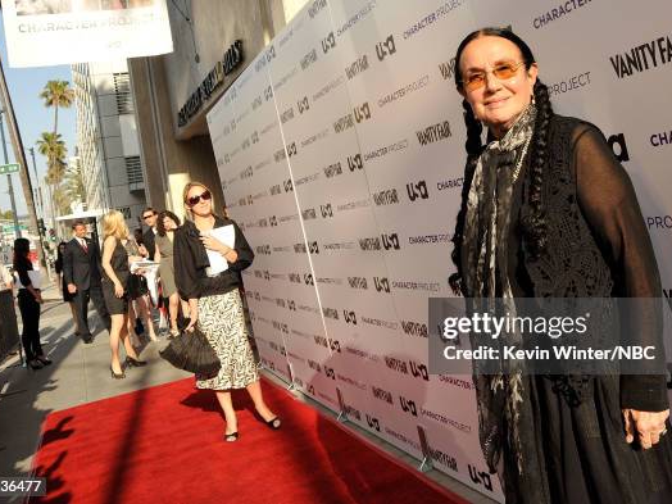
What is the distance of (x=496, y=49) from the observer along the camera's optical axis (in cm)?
198

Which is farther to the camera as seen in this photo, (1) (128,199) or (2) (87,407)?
(1) (128,199)

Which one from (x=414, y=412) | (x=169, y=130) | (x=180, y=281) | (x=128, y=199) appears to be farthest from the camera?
(x=128, y=199)

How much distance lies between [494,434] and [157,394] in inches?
246

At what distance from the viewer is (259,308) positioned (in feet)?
26.2

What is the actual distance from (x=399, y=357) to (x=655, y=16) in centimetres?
281

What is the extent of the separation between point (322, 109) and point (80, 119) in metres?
65.7

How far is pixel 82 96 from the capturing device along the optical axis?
164 ft

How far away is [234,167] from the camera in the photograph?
7884 millimetres

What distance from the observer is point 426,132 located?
361 centimetres

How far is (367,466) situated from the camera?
14.7ft

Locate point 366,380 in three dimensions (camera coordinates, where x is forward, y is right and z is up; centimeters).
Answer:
(503, 23, -98)

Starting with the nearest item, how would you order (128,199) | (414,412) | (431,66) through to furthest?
1. (431,66)
2. (414,412)
3. (128,199)

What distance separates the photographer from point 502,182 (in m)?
2.01

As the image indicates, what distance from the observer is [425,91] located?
11.6 feet

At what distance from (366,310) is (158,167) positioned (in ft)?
46.6

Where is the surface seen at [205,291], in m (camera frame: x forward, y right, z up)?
(5.43, -1.06, -0.32)

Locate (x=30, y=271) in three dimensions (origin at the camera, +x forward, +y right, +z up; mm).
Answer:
(10222, -4648, -293)

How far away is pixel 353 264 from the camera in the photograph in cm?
490

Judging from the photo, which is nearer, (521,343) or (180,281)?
(521,343)

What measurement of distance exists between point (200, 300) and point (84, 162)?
76.1 m

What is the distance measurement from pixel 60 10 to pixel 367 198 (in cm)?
638

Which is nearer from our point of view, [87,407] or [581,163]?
[581,163]
